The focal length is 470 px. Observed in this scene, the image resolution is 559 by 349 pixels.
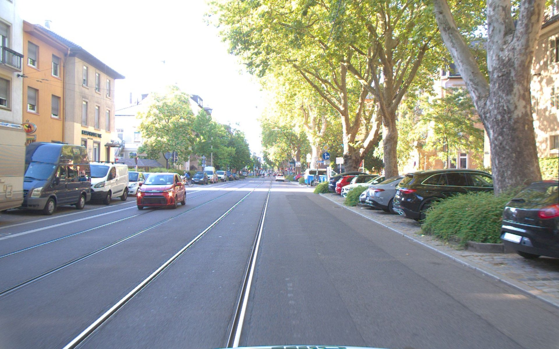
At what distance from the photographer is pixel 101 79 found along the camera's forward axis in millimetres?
40405

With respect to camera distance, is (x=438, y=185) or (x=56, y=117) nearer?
(x=438, y=185)

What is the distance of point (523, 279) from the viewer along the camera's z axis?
23.4 ft

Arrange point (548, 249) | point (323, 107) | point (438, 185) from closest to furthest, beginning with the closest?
point (548, 249) < point (438, 185) < point (323, 107)

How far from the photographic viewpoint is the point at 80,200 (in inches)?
806

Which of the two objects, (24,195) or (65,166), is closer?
(24,195)

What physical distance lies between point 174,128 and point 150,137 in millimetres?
3700

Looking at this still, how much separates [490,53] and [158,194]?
13.7 metres

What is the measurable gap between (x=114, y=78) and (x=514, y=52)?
39.5m

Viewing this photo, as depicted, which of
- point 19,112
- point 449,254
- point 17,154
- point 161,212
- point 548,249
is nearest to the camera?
point 548,249

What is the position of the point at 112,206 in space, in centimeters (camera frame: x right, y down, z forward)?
(-828, 162, 2272)

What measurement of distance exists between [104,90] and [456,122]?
3285cm

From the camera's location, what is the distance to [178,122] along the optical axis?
71.5 metres

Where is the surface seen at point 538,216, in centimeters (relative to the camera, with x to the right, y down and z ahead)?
(406, 68, 750)

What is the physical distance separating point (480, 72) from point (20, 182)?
14.3 meters

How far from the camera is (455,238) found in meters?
10.6

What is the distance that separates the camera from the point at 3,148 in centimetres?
1414

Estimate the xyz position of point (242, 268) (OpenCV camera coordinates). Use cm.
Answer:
(-69, 151, 766)

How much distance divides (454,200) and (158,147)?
5850 centimetres

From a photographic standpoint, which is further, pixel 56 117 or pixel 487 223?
pixel 56 117

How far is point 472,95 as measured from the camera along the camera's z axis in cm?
1249

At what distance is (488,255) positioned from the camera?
29.8 feet

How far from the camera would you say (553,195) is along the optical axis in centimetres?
757
